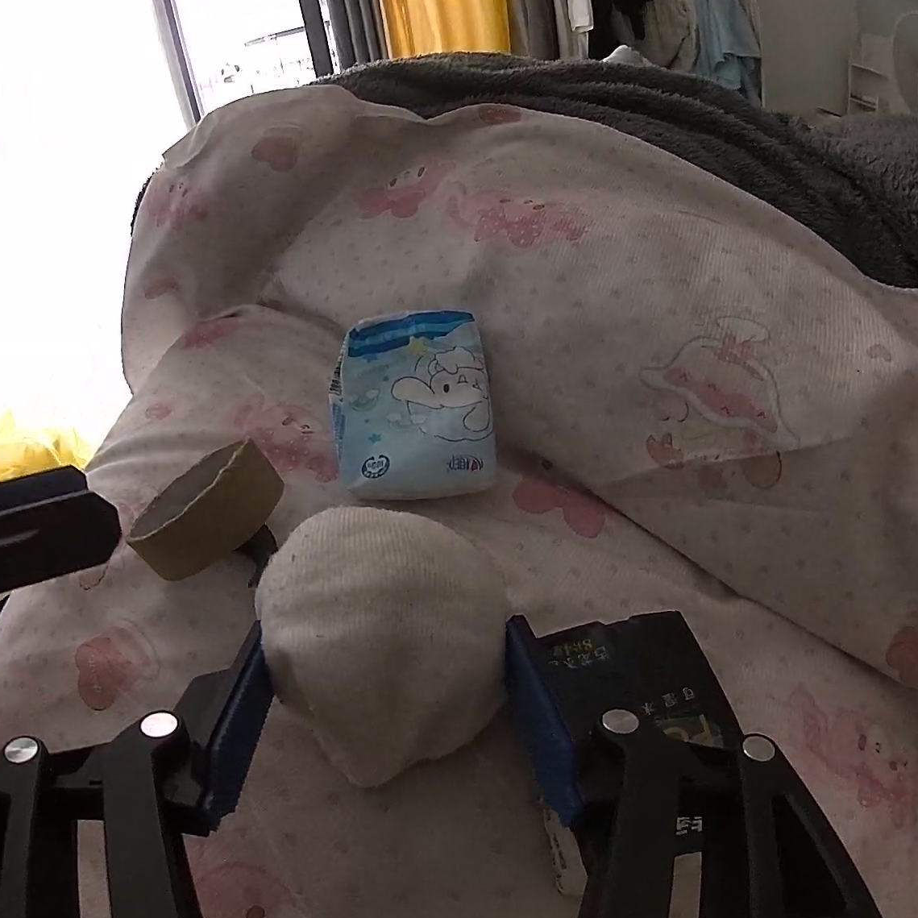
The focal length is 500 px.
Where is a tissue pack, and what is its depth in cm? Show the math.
Position in the image: (415, 407)
Opposite edges: (331, 416), (490, 398)
Span in pixels = √((490 − 331)² + (416 − 398)²) = 160 px
True span ≈ 6.2 cm
Distance from the camera = focal length × true span / span in pixels = 500 × 6.2 / 160 = 19.4 cm
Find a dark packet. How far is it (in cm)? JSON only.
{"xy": [641, 681], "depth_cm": 11.2}
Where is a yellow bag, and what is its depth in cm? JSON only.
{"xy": [20, 447], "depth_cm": 81.6}
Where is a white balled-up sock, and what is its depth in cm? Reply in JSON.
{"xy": [387, 641], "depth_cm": 9.9}
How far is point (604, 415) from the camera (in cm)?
16.0
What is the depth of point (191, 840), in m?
0.103
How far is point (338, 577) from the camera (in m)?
0.104
